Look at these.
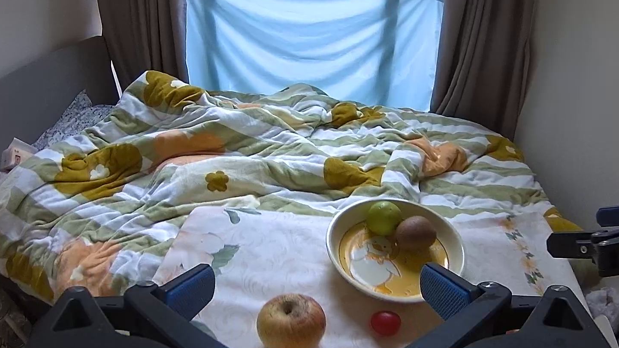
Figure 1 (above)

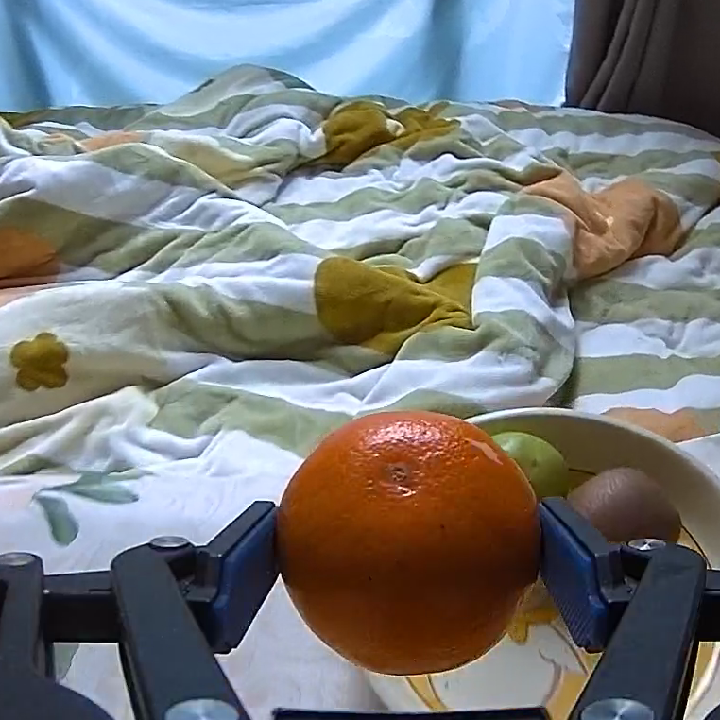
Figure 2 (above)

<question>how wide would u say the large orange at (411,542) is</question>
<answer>49 mm</answer>
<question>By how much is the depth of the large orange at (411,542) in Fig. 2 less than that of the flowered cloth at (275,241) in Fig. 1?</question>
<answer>338 mm</answer>
